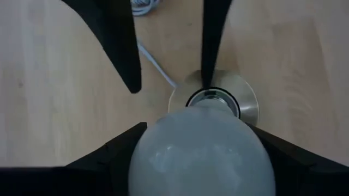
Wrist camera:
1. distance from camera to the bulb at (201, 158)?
~6.7 centimetres
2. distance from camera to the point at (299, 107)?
~18.2 centimetres
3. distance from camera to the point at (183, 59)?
~20.8 centimetres
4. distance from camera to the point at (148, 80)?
~21.5 centimetres
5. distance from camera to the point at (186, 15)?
~21.1 centimetres
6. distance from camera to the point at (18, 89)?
~25.3 centimetres
